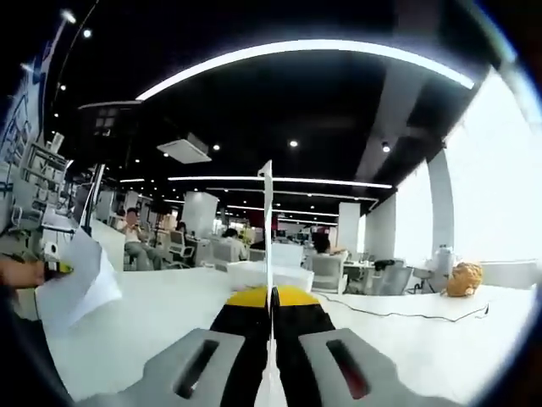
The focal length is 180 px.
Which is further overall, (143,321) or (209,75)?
(209,75)

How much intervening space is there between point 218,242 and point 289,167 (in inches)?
92.97

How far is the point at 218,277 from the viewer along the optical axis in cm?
103.3

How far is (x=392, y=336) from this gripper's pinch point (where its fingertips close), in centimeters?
58.3

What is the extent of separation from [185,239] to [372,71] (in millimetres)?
4401

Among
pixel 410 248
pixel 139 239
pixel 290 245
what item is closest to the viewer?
pixel 290 245

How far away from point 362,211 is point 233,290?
20.324ft

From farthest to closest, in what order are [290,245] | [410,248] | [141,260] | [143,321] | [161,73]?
[410,248], [141,260], [161,73], [290,245], [143,321]

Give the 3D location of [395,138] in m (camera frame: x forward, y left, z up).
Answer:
(2.296, -2.061, 1.130)

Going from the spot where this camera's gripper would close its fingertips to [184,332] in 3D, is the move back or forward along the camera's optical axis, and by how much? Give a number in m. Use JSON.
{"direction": "forward", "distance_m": 0.216}

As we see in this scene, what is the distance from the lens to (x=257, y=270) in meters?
0.810

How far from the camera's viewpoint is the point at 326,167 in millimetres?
3801

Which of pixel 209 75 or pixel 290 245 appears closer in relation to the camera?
pixel 290 245

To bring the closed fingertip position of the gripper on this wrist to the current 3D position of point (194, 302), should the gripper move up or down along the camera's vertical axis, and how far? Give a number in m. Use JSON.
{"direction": "down", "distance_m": 0.313}

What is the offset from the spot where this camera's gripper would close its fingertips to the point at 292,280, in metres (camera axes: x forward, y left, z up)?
(0.630, -0.085, -0.278)

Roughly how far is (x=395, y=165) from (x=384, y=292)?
293.4 centimetres

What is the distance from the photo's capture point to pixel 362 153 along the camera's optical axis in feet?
9.719

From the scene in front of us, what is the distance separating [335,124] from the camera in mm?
2426

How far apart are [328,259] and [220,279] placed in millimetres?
1420

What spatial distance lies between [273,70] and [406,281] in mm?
2512

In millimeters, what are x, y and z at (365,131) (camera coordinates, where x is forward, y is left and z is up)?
(2390, -1501, 1191)

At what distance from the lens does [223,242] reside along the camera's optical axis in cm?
265.7

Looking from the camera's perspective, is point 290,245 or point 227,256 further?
point 227,256

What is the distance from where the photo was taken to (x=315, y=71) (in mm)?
1578

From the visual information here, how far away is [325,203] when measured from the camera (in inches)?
217.58

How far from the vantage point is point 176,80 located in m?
1.422

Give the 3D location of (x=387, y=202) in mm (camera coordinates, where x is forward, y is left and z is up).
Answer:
(4369, -3343, 123)
